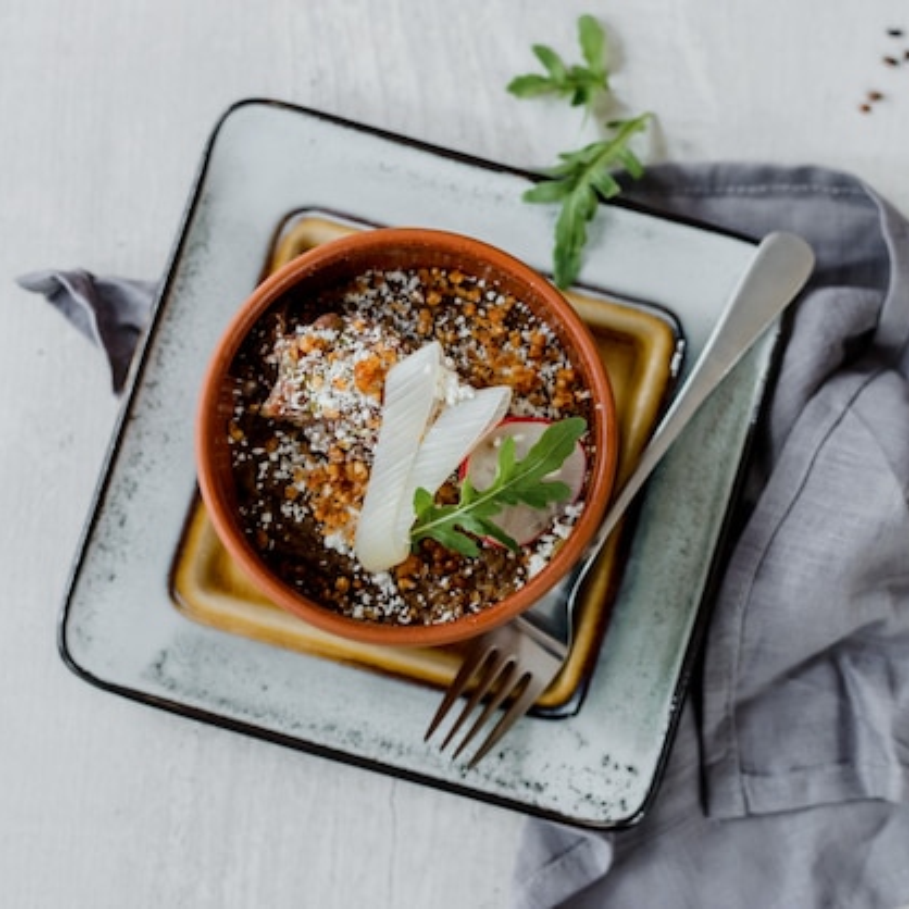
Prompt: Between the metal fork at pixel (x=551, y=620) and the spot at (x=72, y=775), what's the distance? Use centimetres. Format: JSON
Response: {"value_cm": 18.3}

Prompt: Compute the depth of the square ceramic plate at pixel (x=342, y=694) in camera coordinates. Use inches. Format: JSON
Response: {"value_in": 26.6}

